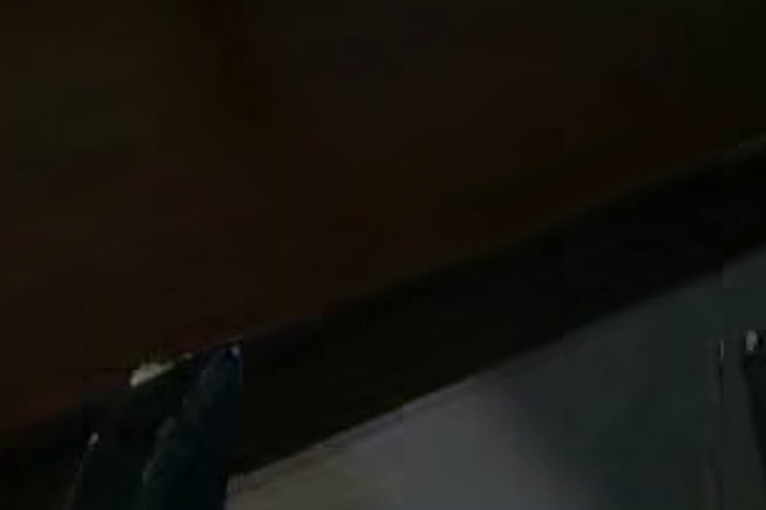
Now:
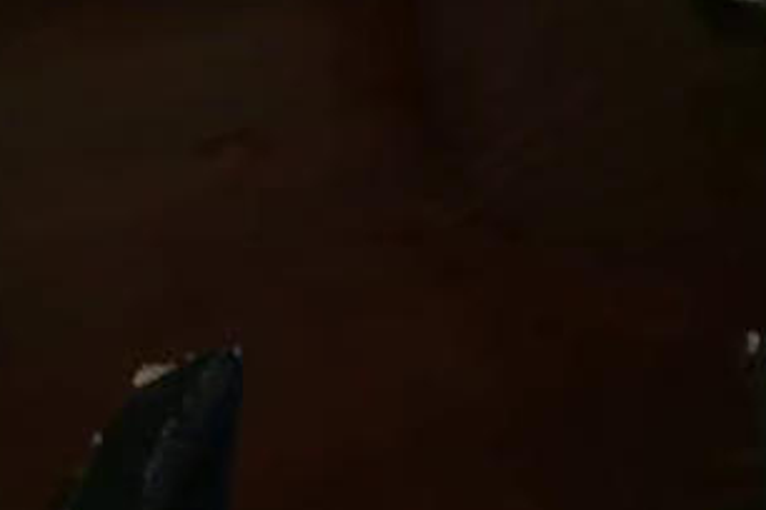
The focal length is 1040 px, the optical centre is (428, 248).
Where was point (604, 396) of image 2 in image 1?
[259, 214]
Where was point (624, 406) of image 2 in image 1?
[271, 220]
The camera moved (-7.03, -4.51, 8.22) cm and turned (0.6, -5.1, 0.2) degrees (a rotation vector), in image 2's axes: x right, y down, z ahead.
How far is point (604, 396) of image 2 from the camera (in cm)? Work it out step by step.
In image 1: (259, 214)
Lens distortion: small
Without the rotation = (259, 214) rotated by (-0.6, 5.1, -0.2) degrees = (353, 226)
Shift in x = 353 - 604 = -251 px
Pixels from centre = 353 - 428 = -75 px
Depth = (focal length * move right - pixels from centre * move ahead) / shift = (1040 * (-7.03) - (-75) * 8.22) / (-251) = (-7311.2 - (-616.5)) / (-251) = -6694.7 / (-251) = 26.7 cm
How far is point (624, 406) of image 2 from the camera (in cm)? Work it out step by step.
In image 1: (271, 220)
Lens distortion: small
Without the rotation = (271, 220) rotated by (-0.6, 5.1, -0.2) degrees = (365, 231)
Shift in x = 365 - 624 = -259 px
Pixels from centre = 365 - 428 = -63 px
Depth = (focal length * move right - pixels from centre * move ahead) / shift = (1040 * (-7.03) - (-63) * 8.22) / (-259) = (-7311.2 - (-517.86)) / (-259) = -6793.34 / (-259) = 26.2 cm
